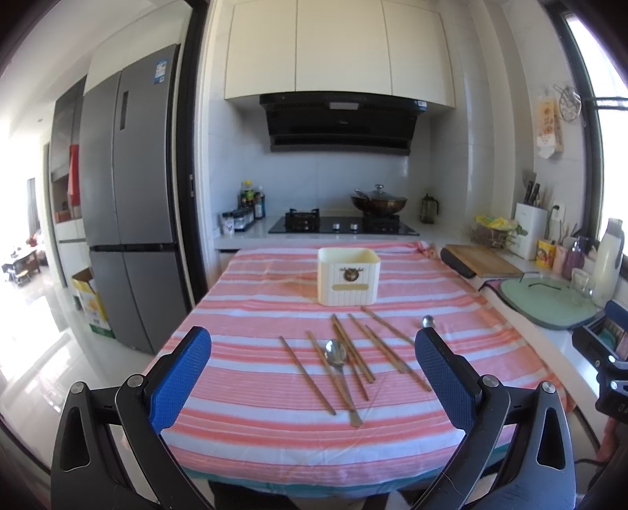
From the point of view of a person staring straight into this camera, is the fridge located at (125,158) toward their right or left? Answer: right
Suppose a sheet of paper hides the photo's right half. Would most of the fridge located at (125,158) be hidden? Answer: no
